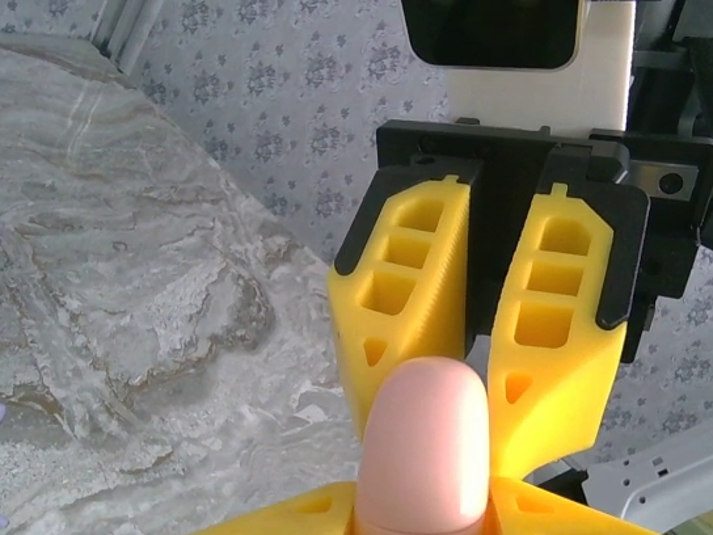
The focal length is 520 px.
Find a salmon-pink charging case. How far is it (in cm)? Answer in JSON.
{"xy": [423, 475], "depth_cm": 6.8}
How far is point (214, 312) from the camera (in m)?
0.494
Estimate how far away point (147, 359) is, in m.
0.411
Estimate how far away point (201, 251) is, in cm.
53.9
